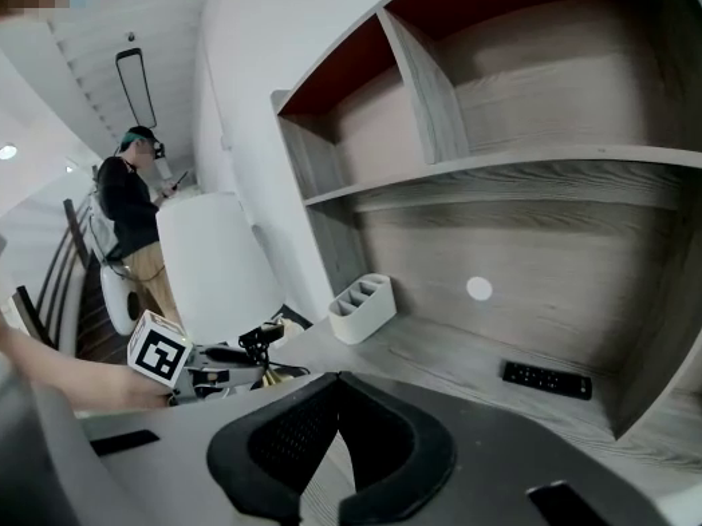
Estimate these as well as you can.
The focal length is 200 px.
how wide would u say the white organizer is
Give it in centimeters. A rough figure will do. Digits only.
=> 13
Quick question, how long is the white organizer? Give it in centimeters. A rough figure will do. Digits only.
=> 18
